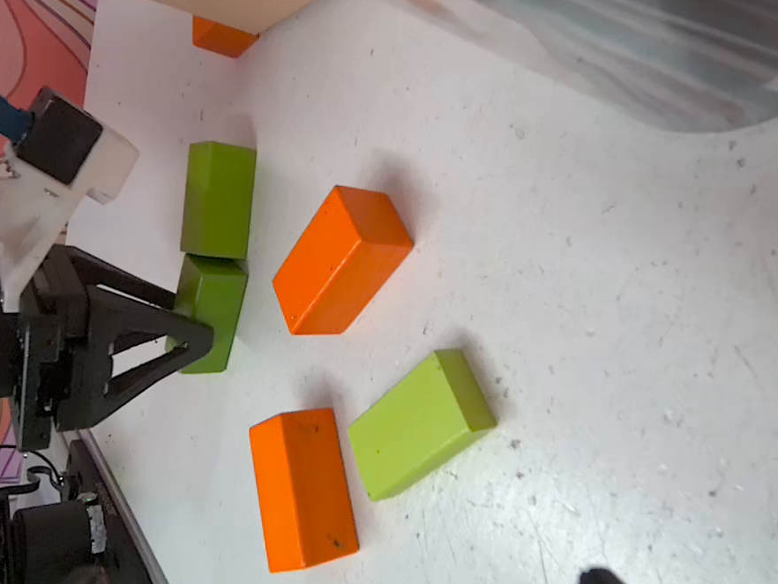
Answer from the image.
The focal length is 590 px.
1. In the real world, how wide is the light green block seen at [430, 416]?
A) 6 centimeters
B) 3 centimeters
B) 3 centimeters
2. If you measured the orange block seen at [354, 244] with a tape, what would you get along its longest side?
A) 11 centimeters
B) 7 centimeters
B) 7 centimeters
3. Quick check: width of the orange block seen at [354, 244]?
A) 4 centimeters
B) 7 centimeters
A) 4 centimeters
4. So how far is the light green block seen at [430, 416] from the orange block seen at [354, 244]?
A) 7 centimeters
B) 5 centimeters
A) 7 centimeters
